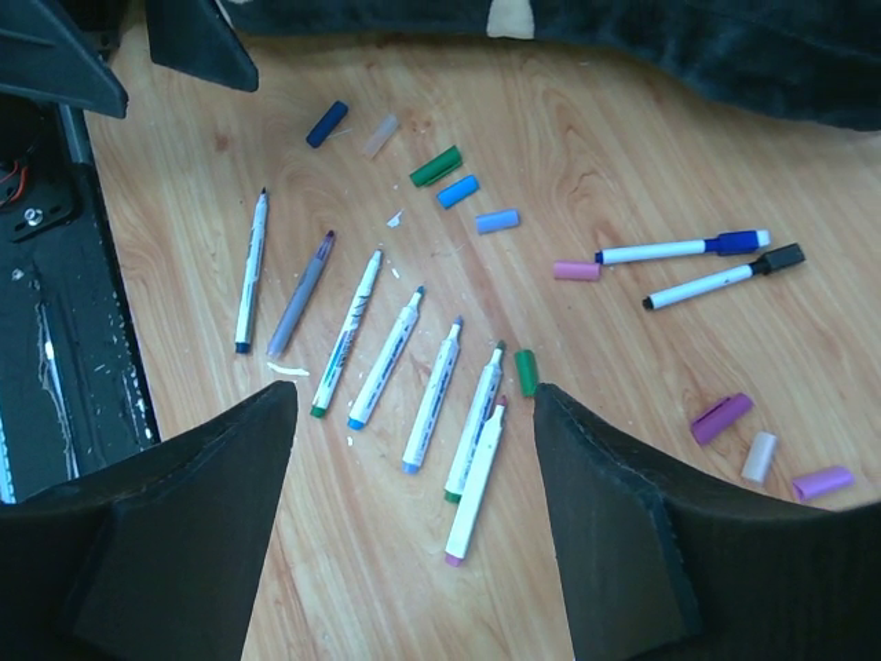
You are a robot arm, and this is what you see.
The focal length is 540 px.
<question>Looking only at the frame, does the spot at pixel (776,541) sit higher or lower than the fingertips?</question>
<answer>lower</answer>
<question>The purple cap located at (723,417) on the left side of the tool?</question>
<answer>no</answer>
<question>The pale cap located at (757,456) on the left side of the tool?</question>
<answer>no</answer>
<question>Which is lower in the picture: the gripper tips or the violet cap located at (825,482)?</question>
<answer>the violet cap located at (825,482)</answer>
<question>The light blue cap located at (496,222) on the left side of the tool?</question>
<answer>no</answer>
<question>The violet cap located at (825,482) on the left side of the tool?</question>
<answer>no</answer>
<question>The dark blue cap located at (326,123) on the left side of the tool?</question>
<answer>yes</answer>
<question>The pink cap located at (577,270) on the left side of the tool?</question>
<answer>no</answer>
